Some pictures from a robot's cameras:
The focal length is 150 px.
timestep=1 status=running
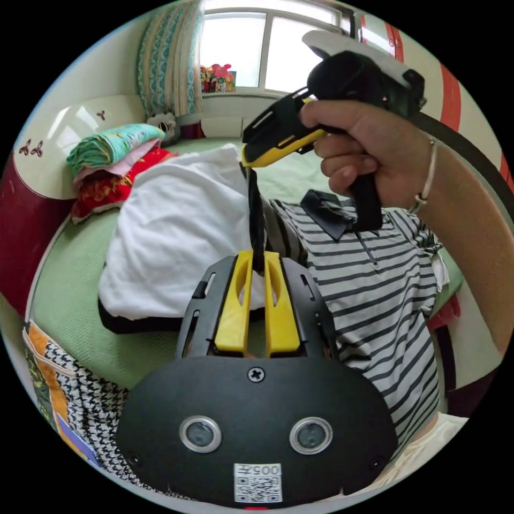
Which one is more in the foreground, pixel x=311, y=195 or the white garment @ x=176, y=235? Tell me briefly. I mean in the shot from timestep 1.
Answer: The white garment @ x=176, y=235.
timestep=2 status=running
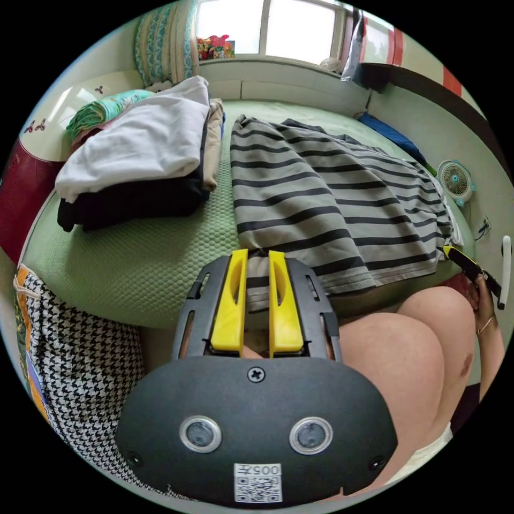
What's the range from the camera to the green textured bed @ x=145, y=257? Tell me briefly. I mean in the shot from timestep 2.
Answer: Looks like 18.1 centimeters.
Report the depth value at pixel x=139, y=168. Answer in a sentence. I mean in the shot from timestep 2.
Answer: It's about 13.6 centimeters away.
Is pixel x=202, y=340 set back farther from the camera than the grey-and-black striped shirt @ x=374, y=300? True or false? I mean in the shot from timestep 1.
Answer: False.
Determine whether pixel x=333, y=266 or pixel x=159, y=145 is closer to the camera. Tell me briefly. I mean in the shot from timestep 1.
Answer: pixel x=333, y=266
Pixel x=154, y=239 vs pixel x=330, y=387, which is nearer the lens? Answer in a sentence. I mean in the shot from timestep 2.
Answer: Pixel x=330, y=387 is nearer.
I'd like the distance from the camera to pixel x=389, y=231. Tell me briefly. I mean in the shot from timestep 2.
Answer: Estimated at 19.1 centimeters.
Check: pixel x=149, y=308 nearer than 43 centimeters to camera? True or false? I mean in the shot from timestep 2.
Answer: True.
